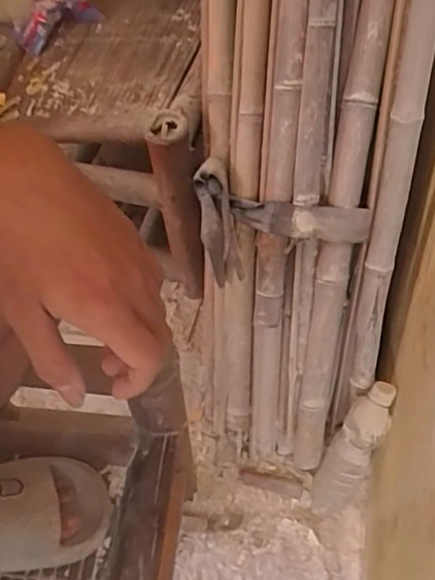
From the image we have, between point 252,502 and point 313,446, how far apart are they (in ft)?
0.466

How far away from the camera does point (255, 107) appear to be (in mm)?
777

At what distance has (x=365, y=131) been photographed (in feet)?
2.462

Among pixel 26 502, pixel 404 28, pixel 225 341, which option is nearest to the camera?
pixel 26 502

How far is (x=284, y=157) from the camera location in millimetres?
764

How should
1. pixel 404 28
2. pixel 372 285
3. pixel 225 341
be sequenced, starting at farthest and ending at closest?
1. pixel 225 341
2. pixel 372 285
3. pixel 404 28

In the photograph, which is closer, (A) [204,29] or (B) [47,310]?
(B) [47,310]

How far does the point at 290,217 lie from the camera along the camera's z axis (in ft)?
2.554

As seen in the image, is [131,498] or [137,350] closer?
[137,350]

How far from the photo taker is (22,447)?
26.42 inches

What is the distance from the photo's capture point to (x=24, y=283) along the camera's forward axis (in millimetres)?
277

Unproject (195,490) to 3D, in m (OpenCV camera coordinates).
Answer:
(-0.036, 0.329, 0.953)

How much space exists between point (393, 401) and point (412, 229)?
0.801 ft

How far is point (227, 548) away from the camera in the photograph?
91.1cm

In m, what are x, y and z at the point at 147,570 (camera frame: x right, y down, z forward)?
(-0.072, 0.287, 0.591)

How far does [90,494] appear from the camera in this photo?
62.5 cm

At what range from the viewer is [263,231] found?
80.6 cm

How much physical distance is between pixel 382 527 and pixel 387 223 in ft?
1.306

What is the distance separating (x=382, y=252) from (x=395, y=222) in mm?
46

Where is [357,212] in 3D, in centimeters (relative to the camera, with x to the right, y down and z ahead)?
(18.5, -10.3, 78.6)

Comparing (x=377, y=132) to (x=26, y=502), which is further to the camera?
(x=377, y=132)

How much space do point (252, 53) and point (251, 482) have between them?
64.9 cm

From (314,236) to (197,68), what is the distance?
34.3 cm
